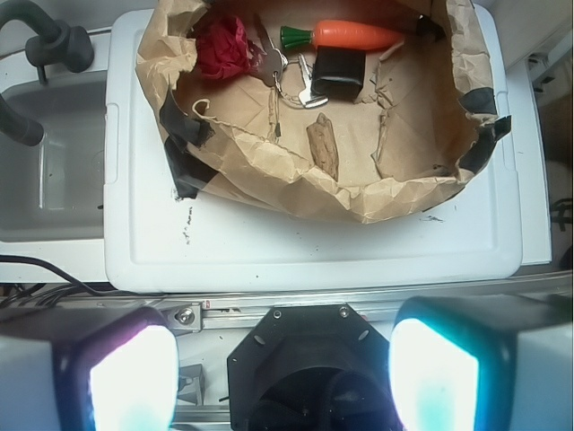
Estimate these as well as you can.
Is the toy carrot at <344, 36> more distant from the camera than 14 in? No
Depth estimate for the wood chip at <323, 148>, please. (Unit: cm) 28.5 cm
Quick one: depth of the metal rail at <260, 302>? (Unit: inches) 11.2 in
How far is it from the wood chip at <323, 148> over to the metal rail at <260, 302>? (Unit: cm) 16.0 cm
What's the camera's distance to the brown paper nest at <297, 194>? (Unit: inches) 7.0 in
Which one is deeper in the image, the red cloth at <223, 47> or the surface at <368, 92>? The surface at <368, 92>
